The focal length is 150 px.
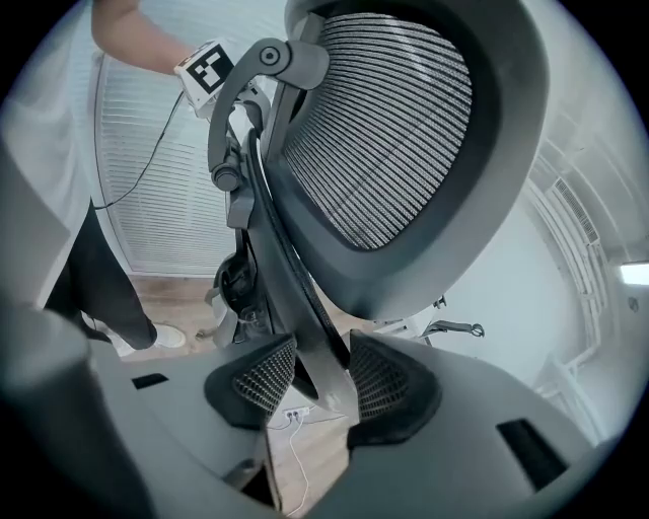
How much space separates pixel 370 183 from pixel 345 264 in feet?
0.19

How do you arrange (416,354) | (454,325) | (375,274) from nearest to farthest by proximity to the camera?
(416,354)
(375,274)
(454,325)

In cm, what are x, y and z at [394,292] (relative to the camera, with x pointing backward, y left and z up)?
(-9.5, -4.6, -2.4)

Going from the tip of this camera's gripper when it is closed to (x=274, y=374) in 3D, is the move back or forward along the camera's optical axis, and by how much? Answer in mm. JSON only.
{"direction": "back", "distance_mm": 26}

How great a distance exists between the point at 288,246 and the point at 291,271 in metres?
0.02

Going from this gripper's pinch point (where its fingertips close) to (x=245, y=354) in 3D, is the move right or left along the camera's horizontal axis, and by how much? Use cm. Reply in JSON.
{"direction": "left", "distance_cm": 3.5}

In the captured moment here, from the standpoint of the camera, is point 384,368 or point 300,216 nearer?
point 384,368

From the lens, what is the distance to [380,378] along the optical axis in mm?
71

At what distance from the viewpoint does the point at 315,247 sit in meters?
0.11

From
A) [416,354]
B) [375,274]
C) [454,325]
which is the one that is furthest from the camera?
[454,325]

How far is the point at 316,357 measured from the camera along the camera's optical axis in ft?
0.34

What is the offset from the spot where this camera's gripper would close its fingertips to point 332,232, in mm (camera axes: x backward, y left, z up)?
(0, -12, 70)

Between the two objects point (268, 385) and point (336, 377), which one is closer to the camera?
point (268, 385)

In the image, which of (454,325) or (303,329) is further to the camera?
(454,325)

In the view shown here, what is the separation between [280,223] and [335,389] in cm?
14.5

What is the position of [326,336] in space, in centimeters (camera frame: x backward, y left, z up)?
(-10.1, -0.1, -5.7)

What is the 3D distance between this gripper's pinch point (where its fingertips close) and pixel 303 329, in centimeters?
0.9

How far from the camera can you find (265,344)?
0.08 m

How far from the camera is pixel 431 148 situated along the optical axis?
0.07 metres

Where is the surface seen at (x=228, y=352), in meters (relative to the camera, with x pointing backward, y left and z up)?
(-0.067, 0.052, -0.052)

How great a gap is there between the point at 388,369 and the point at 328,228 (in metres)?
0.10

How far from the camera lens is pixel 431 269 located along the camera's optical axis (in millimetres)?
85

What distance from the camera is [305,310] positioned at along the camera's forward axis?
105 millimetres

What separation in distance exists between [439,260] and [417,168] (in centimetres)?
5.8

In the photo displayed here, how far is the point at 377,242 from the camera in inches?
3.88

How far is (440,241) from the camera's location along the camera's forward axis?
7.7 cm

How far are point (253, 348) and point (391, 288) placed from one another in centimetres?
9.3
